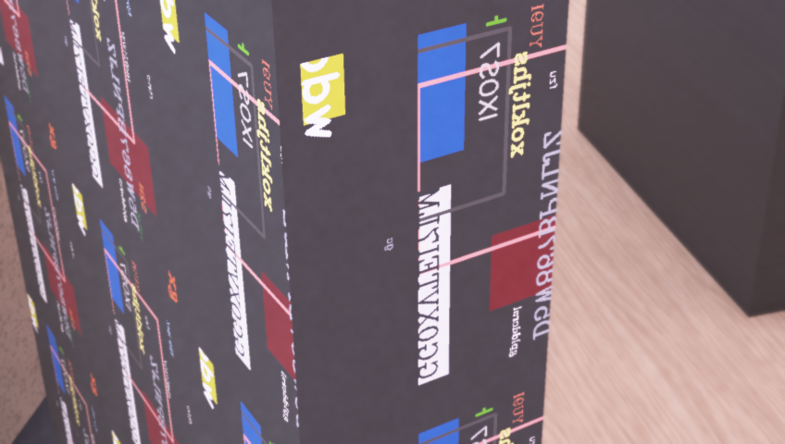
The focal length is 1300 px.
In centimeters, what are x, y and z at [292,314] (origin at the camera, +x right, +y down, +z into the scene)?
(-1.6, 1.5, 20.9)

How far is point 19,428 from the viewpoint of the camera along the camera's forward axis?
480 mm

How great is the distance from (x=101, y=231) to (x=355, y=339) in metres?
0.109

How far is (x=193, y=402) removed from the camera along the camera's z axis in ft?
0.905

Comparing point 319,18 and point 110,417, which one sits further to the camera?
point 110,417

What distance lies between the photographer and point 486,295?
230 millimetres

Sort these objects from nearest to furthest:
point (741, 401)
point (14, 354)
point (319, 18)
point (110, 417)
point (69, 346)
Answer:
1. point (319, 18)
2. point (110, 417)
3. point (69, 346)
4. point (14, 354)
5. point (741, 401)

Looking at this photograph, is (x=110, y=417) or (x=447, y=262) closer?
(x=447, y=262)

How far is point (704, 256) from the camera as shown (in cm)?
226.0

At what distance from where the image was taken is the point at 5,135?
377 mm

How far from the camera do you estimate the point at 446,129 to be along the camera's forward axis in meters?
0.208

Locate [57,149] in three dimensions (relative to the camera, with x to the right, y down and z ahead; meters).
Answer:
(-0.083, -0.018, 0.322)

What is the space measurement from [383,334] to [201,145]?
0.045m

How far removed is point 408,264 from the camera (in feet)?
0.712

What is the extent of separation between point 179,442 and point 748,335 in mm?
1922

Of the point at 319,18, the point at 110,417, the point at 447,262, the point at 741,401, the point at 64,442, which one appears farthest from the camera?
the point at 741,401

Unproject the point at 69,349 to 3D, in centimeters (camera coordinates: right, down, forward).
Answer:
(-9.4, 3.7, 38.0)

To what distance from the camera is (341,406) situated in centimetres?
22.4

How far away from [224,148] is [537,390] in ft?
0.259

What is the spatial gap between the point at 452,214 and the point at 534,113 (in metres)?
0.022

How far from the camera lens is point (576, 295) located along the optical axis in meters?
2.212

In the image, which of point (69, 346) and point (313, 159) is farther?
point (69, 346)

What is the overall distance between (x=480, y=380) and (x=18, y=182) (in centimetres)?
19.1
